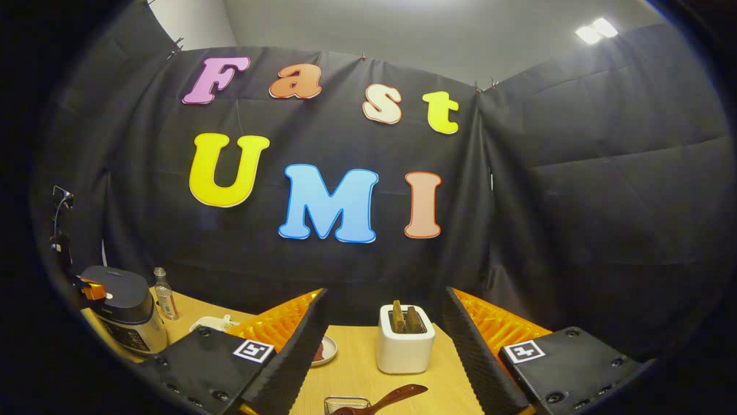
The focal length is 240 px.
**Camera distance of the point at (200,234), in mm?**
Around 755 mm.

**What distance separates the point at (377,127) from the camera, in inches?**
Approximately 39.8 in.

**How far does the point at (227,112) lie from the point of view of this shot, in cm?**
Looks like 83.1 cm.

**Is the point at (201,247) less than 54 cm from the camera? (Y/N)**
N.

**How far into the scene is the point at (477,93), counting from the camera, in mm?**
It's about 1200 mm away.

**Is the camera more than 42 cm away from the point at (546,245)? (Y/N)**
Y.

